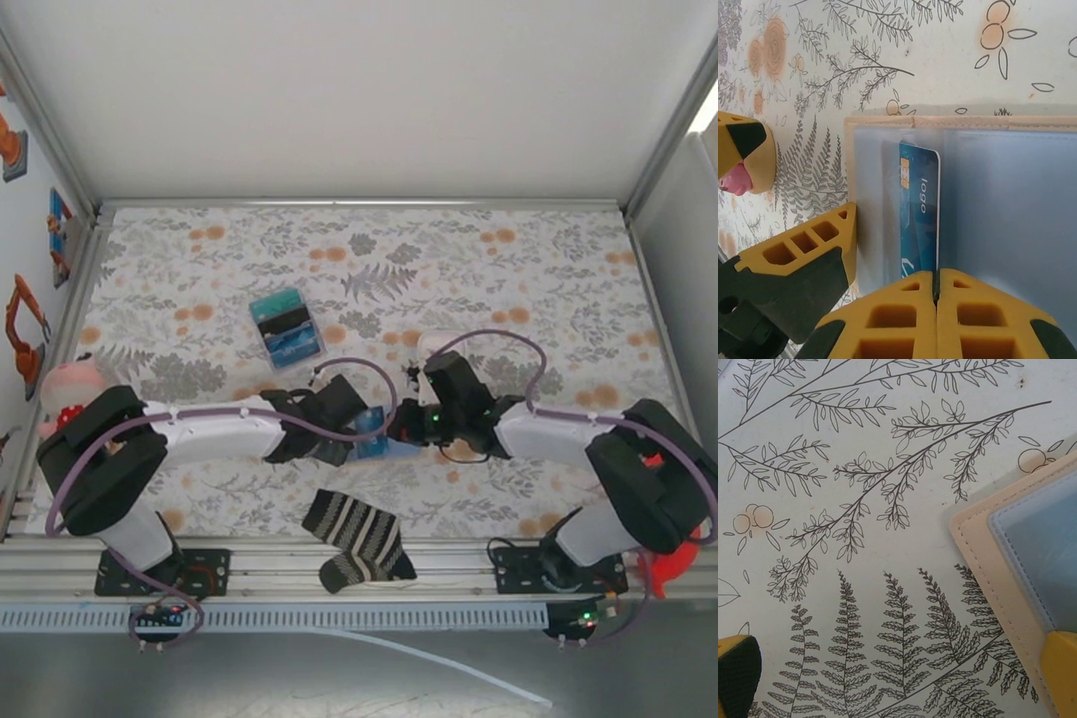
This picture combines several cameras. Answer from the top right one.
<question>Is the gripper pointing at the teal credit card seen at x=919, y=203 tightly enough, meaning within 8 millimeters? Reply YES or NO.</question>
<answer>NO</answer>
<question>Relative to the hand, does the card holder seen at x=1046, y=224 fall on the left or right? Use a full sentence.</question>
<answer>With the gripper as reference, the card holder seen at x=1046, y=224 sits to the right.</answer>
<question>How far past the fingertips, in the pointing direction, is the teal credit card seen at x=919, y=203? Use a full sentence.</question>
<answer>Looking down the gripper's axis, the fingertips are behind the teal credit card seen at x=919, y=203 by 21 millimeters.</answer>
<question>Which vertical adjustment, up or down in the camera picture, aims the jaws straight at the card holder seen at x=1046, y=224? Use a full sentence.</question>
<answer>Seen from the hand camera, aiming at the card holder seen at x=1046, y=224 calls for a shift up.</answer>
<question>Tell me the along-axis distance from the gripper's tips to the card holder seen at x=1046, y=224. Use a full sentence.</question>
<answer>The axial distance from the jaws to the card holder seen at x=1046, y=224 is 9 millimeters.</answer>
